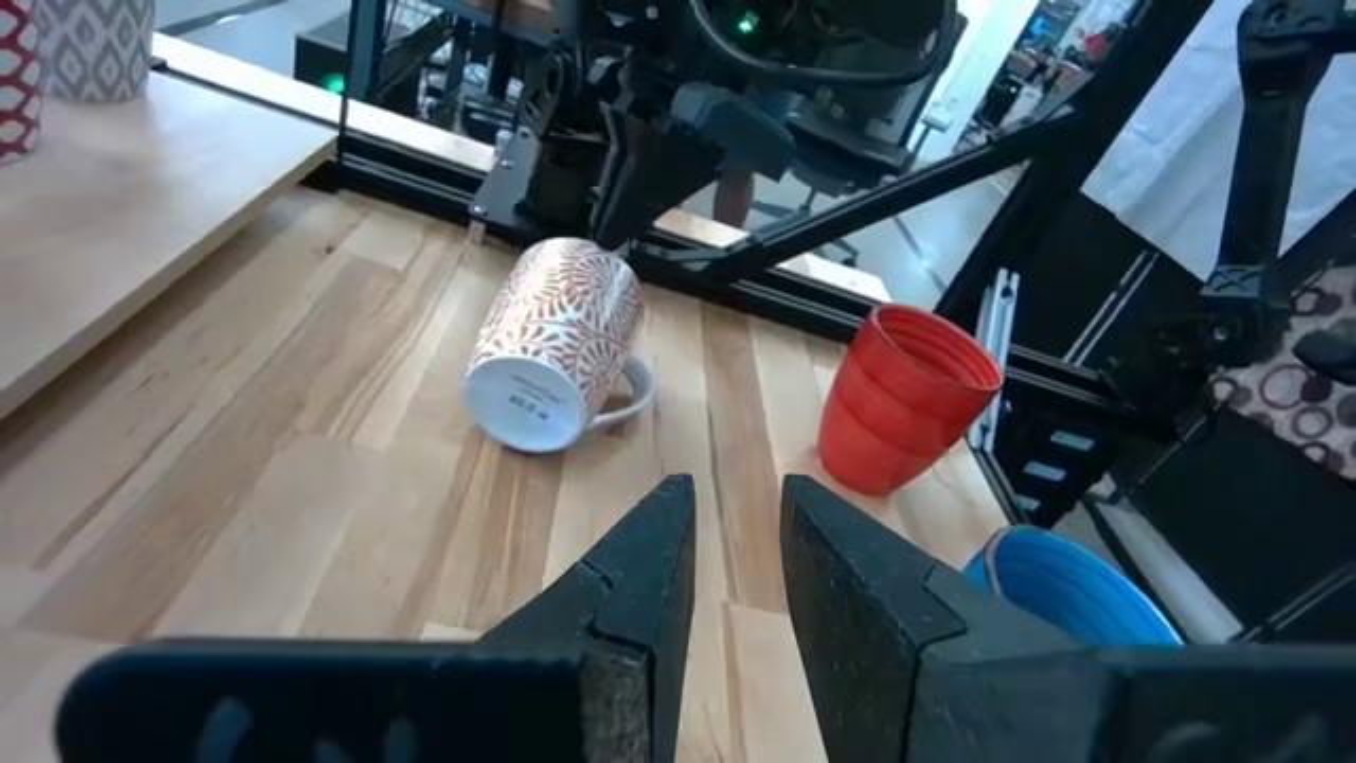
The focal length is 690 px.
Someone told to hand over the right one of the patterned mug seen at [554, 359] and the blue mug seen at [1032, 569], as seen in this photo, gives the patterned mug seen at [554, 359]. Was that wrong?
Yes
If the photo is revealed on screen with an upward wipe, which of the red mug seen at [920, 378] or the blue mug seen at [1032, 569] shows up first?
The blue mug
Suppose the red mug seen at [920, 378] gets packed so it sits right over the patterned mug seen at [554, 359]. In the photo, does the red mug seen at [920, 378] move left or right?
Left
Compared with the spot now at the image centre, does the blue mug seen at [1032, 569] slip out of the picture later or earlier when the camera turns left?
Earlier
